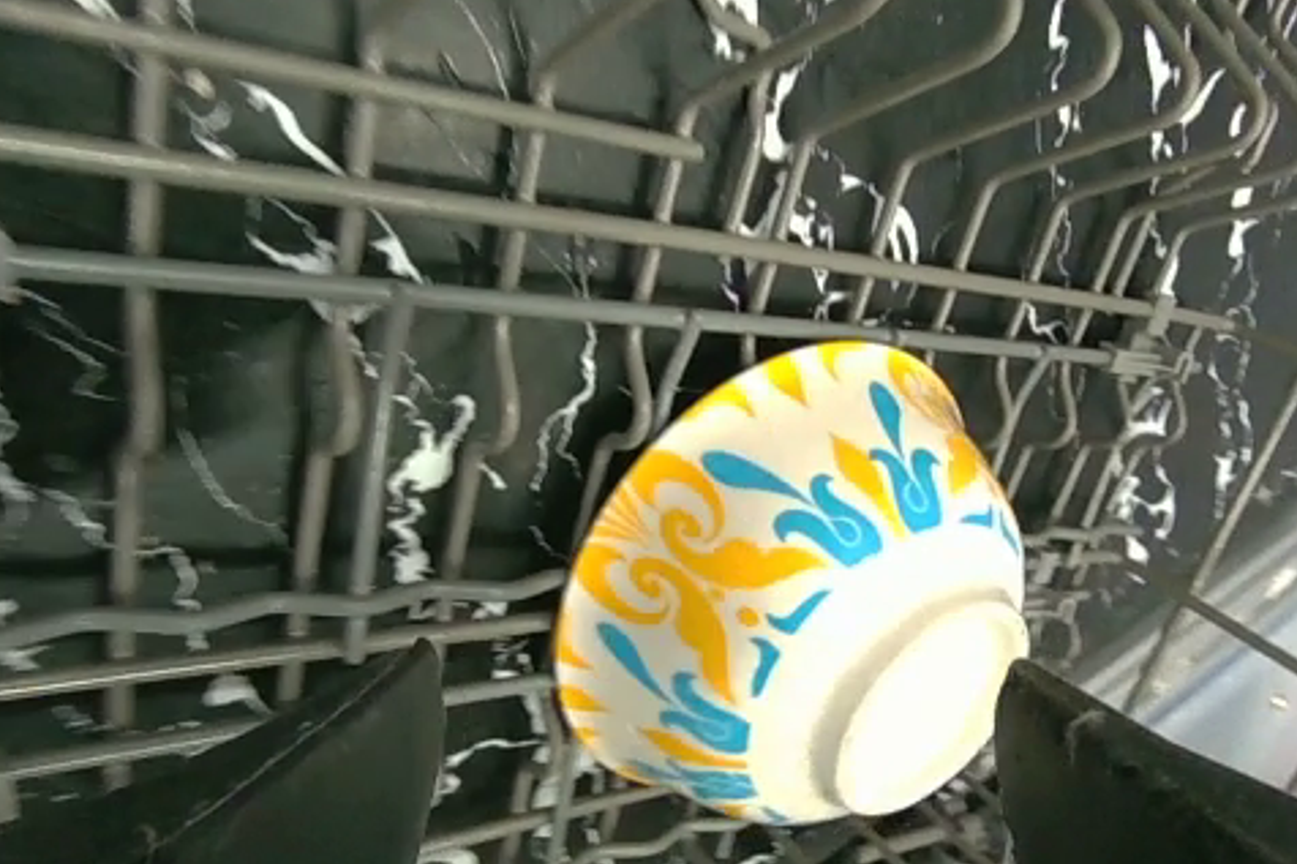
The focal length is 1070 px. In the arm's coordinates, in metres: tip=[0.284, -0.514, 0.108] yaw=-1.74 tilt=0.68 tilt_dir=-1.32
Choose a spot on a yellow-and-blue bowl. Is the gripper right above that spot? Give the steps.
Yellow-and-blue bowl: at (788, 587)
Going straight down, the gripper lands at: (467, 434)
Error right in the image ≈ 0.040 m
Error up in the image ≈ -0.025 m
Image right, in the arm's axes = (cos(yaw), sin(yaw)) = (cos(-1.74), sin(-1.74)) = (-0.168, -0.986)
Image up, in the arm's axes = (-sin(yaw), cos(yaw)) = (0.986, -0.168)
Move = error right × image right + error up × image up = 0.040 × (-0.168, -0.986) + (-0.025) × (0.986, -0.168) = (-0.031, -0.035) m
Target = tip + move = (0.284, -0.514) + (-0.031, -0.035) = (0.253, -0.549) m
Length of the move = √((-0.031)² + (-0.035)²) = 0.047 m
Lined up (within 0.02 m)? 0.047 ≥ 0.02, so no
